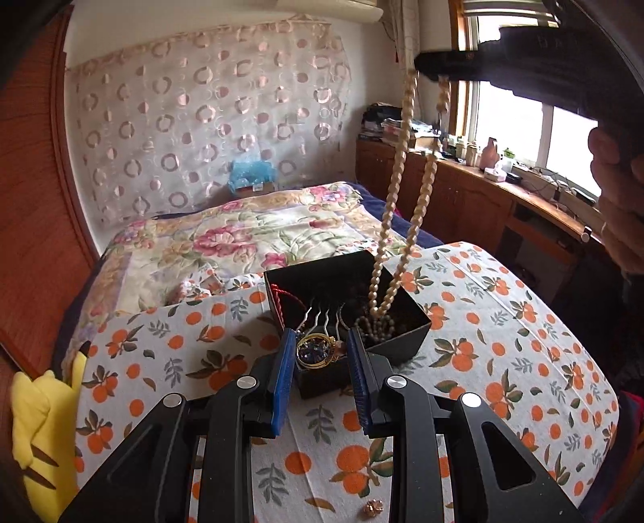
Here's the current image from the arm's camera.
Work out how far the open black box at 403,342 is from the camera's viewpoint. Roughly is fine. Estimated at 8 in.
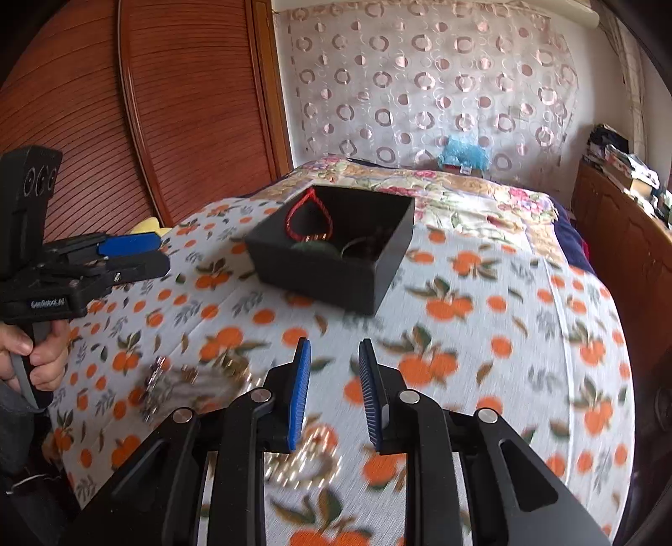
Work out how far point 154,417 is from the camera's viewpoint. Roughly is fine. Estimated at 6 in.
